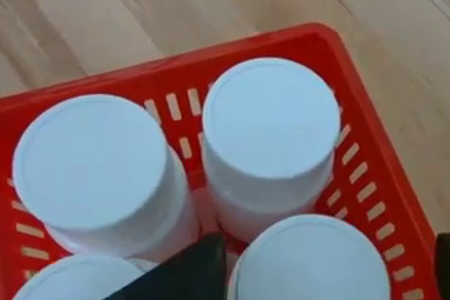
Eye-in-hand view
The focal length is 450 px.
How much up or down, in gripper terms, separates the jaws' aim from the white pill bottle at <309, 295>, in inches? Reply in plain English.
0.2 inches down.
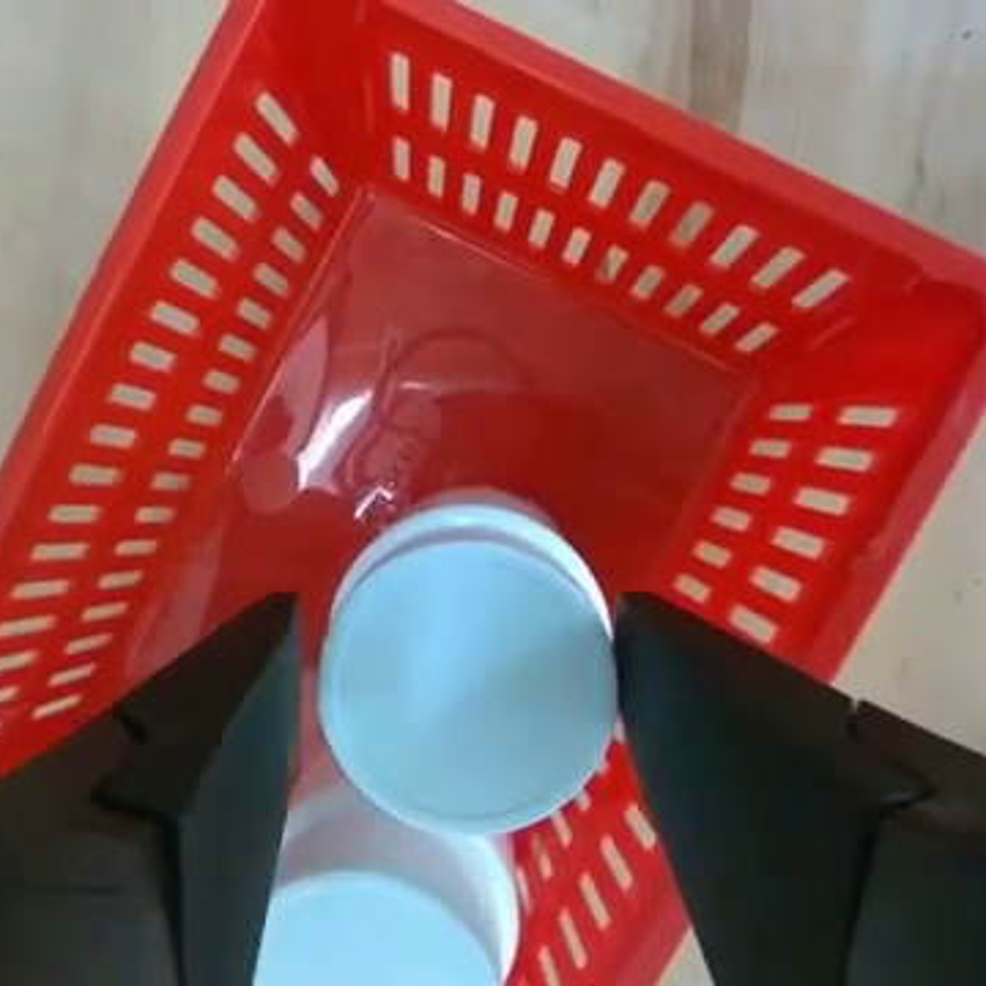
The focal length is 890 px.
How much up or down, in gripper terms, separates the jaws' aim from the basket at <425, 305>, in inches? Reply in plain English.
1.1 inches up.
